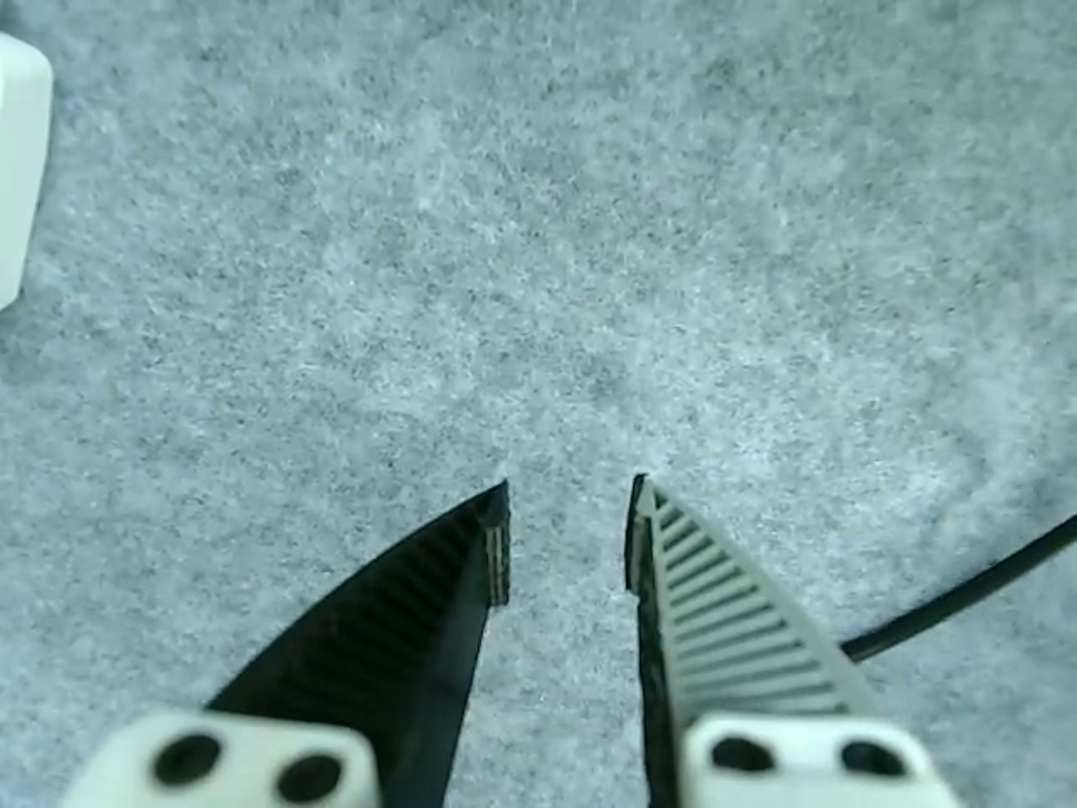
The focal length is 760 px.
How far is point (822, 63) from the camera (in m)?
0.126
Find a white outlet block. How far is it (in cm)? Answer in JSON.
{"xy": [9, 152], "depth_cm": 12.2}
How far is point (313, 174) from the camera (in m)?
0.134
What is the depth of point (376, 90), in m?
0.128
